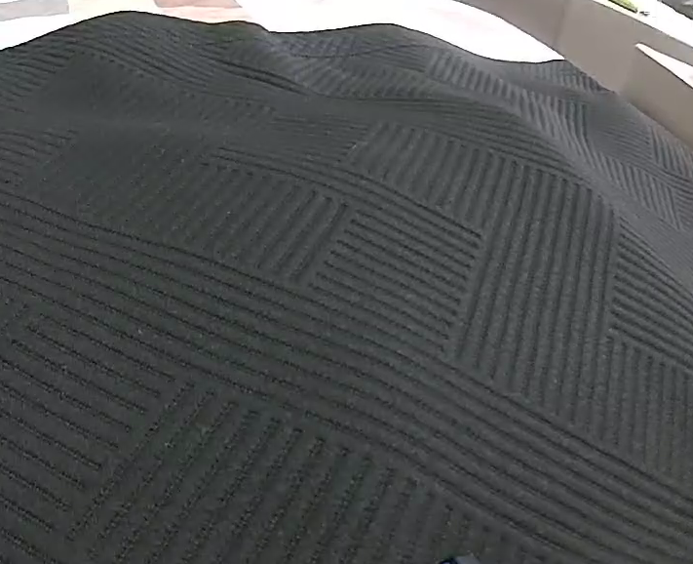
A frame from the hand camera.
- Tell me: the spot at pixel (567, 175) or the spot at pixel (556, 496), which is nearer the camera?
- The closer one is the spot at pixel (556, 496).
- depth of the spot at pixel (377, 155)
- That's 22.7 centimeters.
- Could you estimate how far the spot at pixel (393, 157) is from the camera?
- The spot at pixel (393, 157) sits about 22.9 centimeters away.
